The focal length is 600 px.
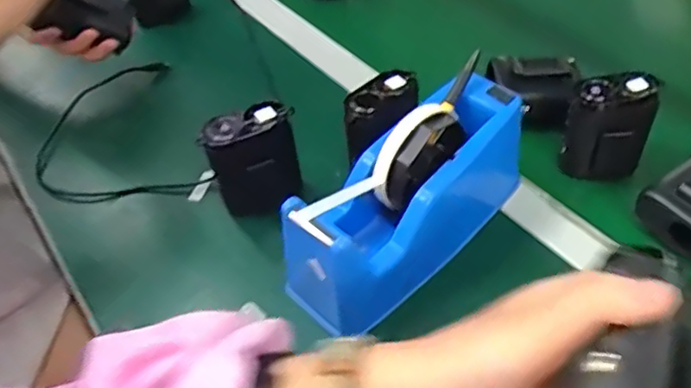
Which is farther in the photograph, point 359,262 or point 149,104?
point 149,104

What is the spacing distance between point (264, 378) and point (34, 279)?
1.464 ft

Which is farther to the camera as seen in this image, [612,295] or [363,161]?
[363,161]

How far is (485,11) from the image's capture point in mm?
1386

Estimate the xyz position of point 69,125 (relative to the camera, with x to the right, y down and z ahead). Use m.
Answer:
(-0.267, -0.067, 0.604)

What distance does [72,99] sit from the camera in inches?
23.92

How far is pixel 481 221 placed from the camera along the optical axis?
46.3 centimetres

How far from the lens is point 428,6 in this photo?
1367mm

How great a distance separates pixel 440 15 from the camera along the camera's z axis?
4.543ft

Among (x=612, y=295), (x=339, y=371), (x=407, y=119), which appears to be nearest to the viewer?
(x=612, y=295)

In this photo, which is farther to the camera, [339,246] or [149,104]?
[149,104]

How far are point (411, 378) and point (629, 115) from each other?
32.1cm

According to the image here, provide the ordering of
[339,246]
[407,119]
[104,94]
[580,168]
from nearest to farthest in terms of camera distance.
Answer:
[339,246] < [407,119] < [580,168] < [104,94]

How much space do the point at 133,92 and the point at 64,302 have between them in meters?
0.24

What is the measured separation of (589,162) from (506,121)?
0.11m

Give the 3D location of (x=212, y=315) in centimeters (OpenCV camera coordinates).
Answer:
(-7.2, 6.6, 33.6)

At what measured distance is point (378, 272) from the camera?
396 millimetres

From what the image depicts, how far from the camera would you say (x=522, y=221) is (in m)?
0.48

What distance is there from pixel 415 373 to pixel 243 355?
9.1 cm

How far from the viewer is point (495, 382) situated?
9.58 inches

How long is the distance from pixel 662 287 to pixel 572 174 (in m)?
0.30

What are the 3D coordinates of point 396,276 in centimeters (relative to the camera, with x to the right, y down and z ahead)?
(3.5, 5.6, 40.9)

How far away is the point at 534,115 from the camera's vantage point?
544 millimetres
